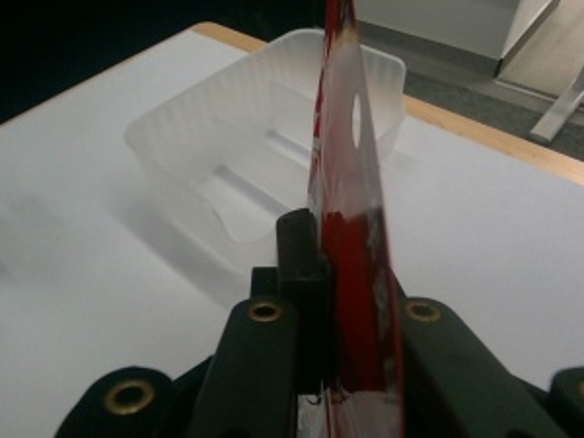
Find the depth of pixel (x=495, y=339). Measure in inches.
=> 12.2 in
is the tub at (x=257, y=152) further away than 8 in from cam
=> yes
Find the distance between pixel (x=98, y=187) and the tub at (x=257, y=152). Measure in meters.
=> 0.177 m
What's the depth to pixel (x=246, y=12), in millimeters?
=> 1527 mm
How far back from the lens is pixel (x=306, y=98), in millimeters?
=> 410 mm
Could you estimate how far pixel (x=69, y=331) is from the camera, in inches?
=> 12.7 in
